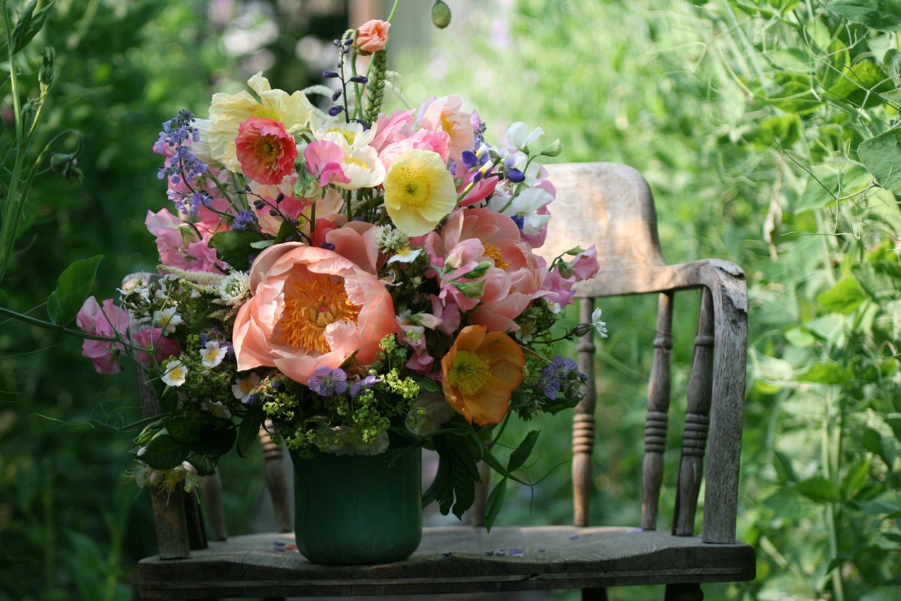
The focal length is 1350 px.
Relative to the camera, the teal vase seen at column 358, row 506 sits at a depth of 109.2 centimeters.
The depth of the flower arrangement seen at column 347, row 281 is 99.5 centimeters.
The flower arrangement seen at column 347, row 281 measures 39.7 centimeters across.
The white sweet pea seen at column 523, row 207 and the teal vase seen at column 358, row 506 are 27.6 centimeters apart.
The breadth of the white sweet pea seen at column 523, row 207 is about 5.1 centimeters.
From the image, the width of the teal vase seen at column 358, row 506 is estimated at 10.4 centimeters.
